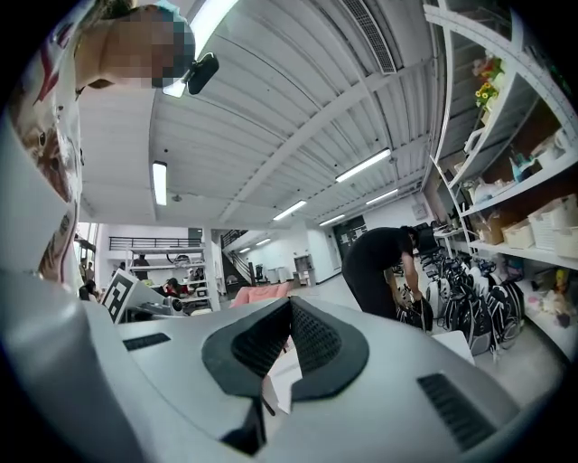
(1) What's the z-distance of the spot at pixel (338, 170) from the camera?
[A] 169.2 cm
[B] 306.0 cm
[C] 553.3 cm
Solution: [B] 306.0 cm
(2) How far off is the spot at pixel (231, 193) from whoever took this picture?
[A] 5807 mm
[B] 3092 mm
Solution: [B] 3092 mm
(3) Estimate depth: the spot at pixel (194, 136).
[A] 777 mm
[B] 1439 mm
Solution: [B] 1439 mm
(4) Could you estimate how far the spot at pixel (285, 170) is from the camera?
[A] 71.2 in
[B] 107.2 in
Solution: [B] 107.2 in
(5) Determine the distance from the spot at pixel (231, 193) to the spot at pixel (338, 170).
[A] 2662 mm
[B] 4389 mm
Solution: [A] 2662 mm
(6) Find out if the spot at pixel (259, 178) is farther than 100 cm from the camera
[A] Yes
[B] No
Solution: [A] Yes
